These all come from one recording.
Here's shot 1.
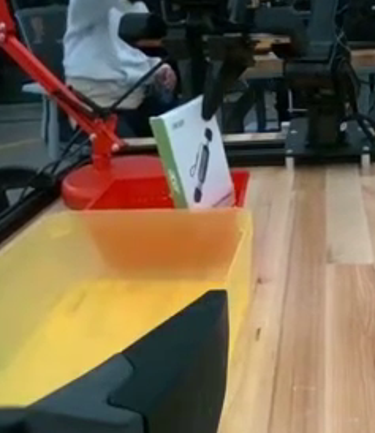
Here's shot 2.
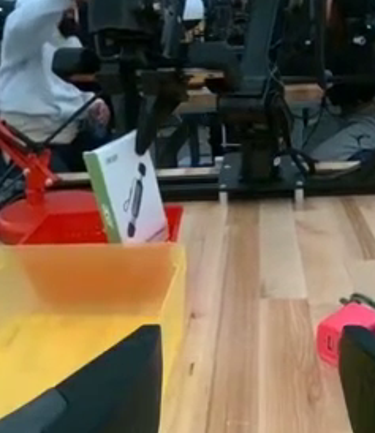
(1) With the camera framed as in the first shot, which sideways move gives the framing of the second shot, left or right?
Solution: right
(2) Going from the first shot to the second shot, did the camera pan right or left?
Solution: right
